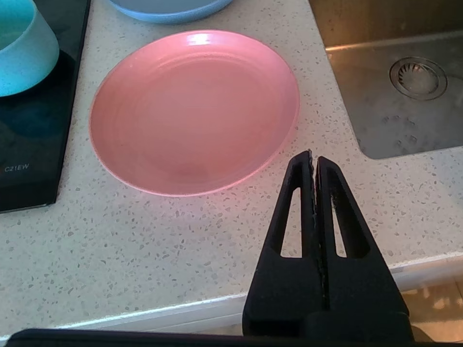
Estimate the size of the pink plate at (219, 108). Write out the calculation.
Actual size ≈ 20.6 cm
Opposite edges: (89, 130), (299, 95)
Size in pixels = sqrt((299 - 89)^2 + (130 - 95)^2) = 213 px
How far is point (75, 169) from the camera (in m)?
0.310
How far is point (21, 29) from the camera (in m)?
0.375
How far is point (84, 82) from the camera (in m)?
0.360
